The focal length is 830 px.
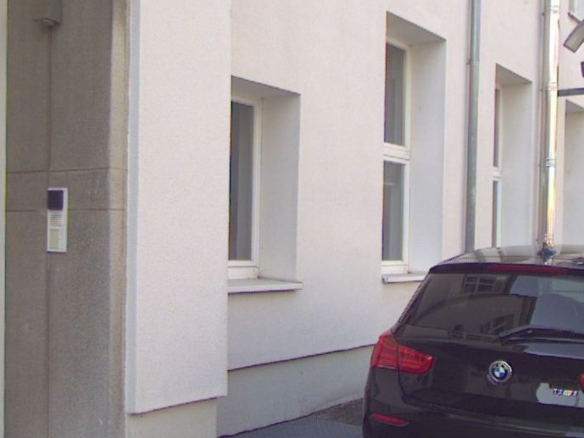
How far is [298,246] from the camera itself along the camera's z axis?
6765 millimetres

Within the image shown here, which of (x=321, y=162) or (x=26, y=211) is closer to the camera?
(x=26, y=211)

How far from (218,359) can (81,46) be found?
1.89m

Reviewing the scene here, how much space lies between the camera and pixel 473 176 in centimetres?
991

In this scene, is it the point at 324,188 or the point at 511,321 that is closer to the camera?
the point at 511,321

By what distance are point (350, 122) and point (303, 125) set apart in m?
0.81

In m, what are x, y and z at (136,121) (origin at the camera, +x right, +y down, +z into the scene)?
(-0.82, -0.49, 4.38)

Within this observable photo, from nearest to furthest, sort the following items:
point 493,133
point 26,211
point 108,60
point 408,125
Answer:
point 108,60
point 26,211
point 408,125
point 493,133

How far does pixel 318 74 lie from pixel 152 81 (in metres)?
2.79

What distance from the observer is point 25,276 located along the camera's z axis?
14.9 ft

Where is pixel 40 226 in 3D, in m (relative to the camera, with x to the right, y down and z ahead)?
(-1.37, 0.04, 4.43)

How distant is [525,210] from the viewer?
1139cm

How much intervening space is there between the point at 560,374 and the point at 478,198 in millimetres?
6221

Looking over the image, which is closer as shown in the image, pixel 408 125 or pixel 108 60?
pixel 108 60

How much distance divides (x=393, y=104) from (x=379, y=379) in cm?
537

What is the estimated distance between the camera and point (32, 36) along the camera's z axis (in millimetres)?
4542

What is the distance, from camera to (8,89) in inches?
180

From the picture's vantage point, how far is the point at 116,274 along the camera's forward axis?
433 cm

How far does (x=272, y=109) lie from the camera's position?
22.5 feet

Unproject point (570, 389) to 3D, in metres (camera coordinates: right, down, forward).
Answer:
(1.21, 0.72, 3.77)

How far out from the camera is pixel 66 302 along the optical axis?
172 inches

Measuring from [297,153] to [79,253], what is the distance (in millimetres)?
2727

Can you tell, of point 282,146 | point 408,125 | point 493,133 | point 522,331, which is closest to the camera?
point 522,331
